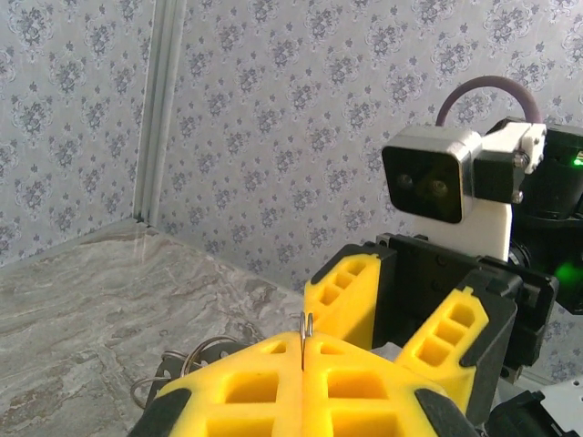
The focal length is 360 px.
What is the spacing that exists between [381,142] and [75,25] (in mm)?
541

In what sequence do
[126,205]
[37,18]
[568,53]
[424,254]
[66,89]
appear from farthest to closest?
[126,205]
[66,89]
[568,53]
[37,18]
[424,254]

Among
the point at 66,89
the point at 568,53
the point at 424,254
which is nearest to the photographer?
the point at 424,254

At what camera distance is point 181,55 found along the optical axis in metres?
0.74

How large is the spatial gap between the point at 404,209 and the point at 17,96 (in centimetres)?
59.1

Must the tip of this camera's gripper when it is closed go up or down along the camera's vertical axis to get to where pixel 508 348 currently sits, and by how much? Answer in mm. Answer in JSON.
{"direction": "down", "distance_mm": 29}

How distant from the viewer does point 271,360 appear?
0.242 ft

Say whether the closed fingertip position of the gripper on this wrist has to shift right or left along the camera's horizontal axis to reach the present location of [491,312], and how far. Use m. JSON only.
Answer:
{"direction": "right", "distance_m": 0.080}

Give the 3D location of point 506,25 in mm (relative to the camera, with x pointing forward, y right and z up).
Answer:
(553, 330, 302)

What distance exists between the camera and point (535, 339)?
166 mm

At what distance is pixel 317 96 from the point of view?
673 mm

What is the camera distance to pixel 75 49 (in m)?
0.57

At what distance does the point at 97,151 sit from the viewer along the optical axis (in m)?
0.69

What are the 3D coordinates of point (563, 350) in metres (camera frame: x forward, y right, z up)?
(0.650, 0.492, -0.243)

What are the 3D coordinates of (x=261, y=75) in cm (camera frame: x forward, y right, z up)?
(69.5, -6.6, 28.1)

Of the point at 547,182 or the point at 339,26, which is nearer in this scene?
the point at 547,182

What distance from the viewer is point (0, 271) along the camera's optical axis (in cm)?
55.2

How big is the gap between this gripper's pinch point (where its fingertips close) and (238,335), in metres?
0.51

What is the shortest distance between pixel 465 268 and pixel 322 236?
57.3 centimetres

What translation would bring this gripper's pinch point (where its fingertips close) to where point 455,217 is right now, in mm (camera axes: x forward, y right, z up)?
(82, 77, 36)

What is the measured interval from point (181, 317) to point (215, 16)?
56.5cm

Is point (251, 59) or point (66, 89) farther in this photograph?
point (251, 59)

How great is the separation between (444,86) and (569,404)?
48.0 cm

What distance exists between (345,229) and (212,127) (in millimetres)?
356

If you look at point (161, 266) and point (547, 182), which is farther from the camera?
point (161, 266)

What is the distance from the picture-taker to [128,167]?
0.79 m

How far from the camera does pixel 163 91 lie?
2.480 ft
